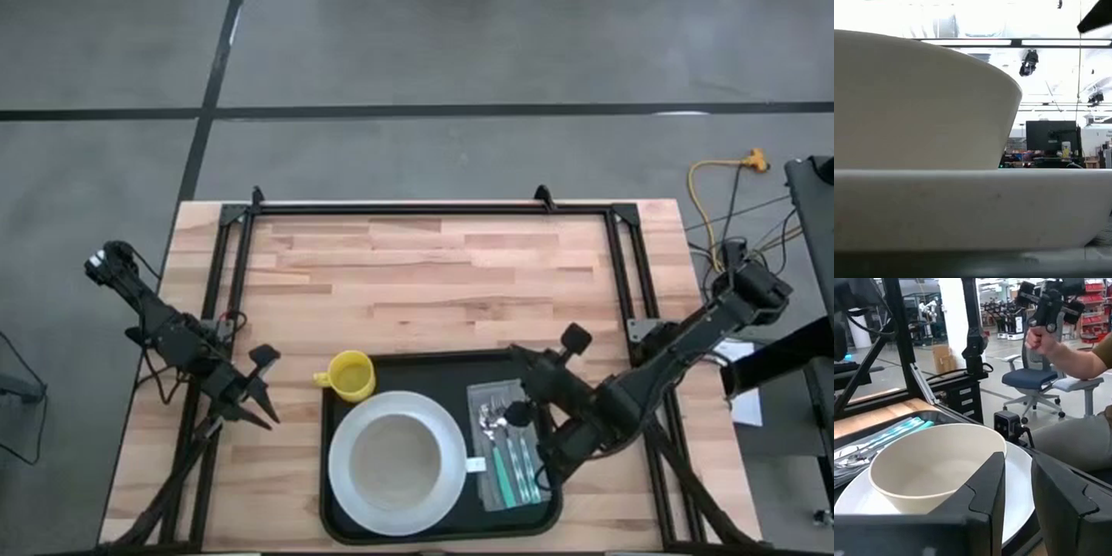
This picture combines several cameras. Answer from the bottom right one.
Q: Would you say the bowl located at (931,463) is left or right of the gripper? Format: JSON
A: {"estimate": "left"}
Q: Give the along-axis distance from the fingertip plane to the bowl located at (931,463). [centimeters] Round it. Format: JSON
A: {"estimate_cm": 25}
